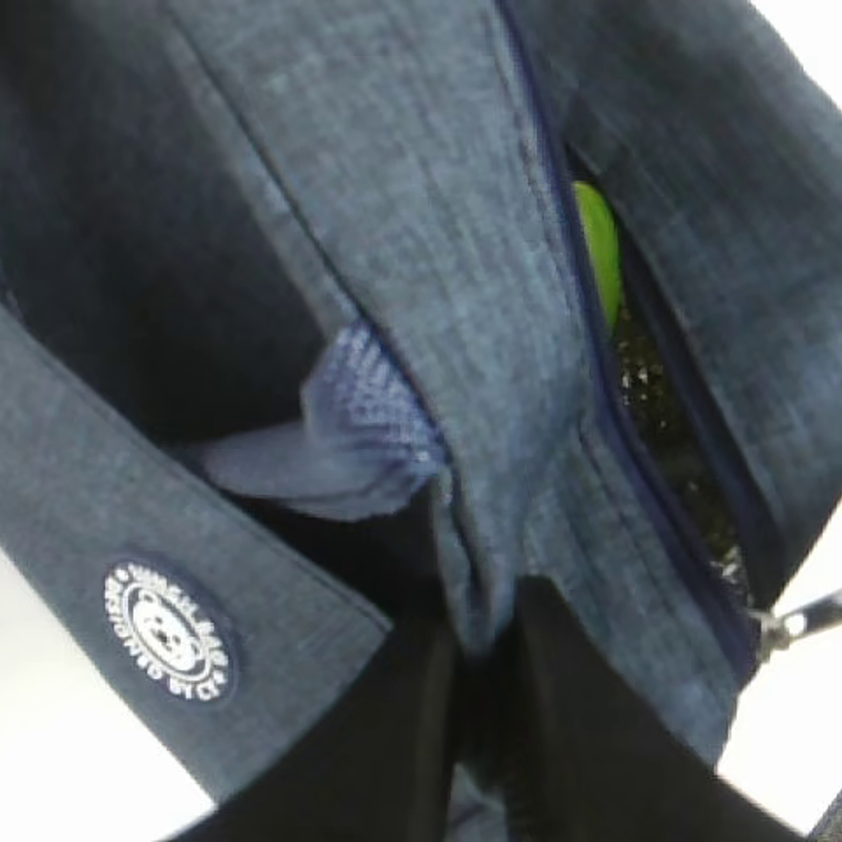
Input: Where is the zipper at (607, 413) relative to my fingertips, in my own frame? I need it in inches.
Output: 0.7 inches right, 1.1 inches up and 0.3 inches forward
